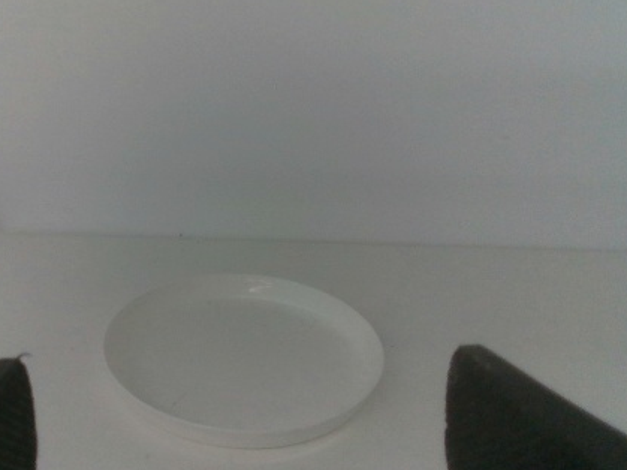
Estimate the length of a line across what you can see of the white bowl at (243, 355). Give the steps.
Real size ≈ 18.7 cm
Edges: (105, 335), (376, 384)
Size in pixels = √((376 - 105)² + (384 - 335)²) = 275 px
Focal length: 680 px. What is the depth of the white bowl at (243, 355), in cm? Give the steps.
Depth = focal length × real size / size in pixels = 680 × 18.7 / 275 = 46.2 cm
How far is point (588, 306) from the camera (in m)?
0.56
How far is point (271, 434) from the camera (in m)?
0.39
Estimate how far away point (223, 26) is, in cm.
57.6
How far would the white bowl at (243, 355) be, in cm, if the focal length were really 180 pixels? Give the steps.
Depth = focal length × real size / size in pixels = 180 × 18.7 / 275 = 12.2 cm
